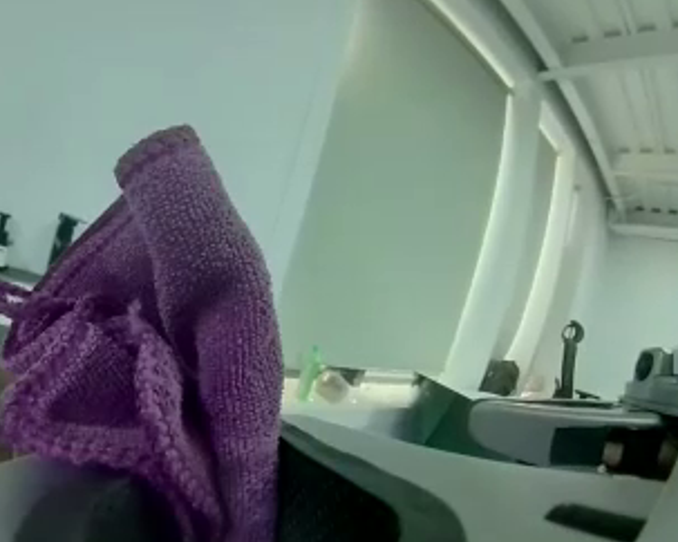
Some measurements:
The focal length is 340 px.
**Question:** How far away from the viewer does point (312,359) sit?
**Answer:** approx. 1.44 m

**Question:** Along the viewing direction, how far away is point (356,39)?
**Answer:** approx. 1.40 m

**Question:** Distance, point (269,238) to point (468,86)?
**Answer:** approx. 1.78 m

**Question:** Pick the nearer of point (468,86) and point (278,63).
**Answer:** point (278,63)

